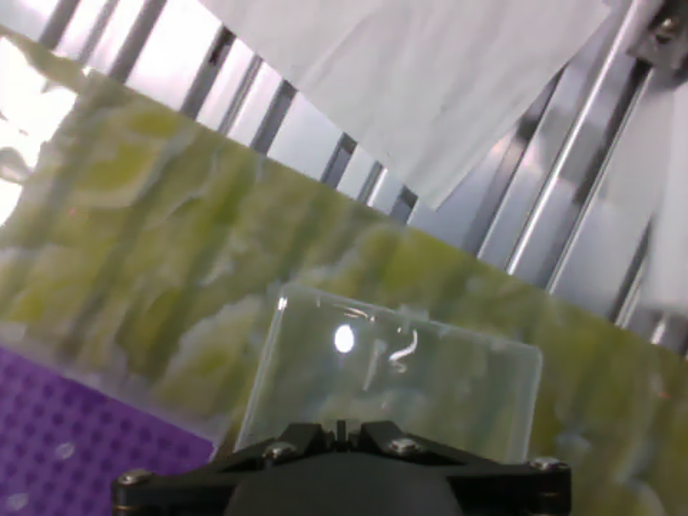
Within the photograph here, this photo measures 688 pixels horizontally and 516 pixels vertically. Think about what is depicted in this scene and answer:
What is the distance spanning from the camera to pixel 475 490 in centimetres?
11.9

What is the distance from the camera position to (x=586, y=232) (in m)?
0.33

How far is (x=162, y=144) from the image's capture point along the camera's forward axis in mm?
329

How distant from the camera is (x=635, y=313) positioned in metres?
0.33

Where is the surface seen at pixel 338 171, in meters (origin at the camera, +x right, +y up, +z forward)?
(-0.003, 0.044, 0.330)

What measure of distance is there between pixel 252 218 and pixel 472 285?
0.12m

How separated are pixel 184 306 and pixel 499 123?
0.606 feet

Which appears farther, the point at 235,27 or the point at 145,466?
the point at 235,27

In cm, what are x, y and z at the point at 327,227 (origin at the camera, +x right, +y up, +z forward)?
(-0.8, 1.6, 32.7)

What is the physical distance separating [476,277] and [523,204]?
4.5cm

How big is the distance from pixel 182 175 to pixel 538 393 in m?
0.21

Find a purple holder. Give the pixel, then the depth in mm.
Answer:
(6, 429), 276 mm

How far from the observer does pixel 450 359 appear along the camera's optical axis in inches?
12.73

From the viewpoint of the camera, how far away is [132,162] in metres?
0.33

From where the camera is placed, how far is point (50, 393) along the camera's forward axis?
0.28 meters

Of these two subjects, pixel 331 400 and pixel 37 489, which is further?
pixel 331 400

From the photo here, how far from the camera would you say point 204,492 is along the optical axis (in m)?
0.11

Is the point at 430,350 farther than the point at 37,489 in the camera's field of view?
Yes
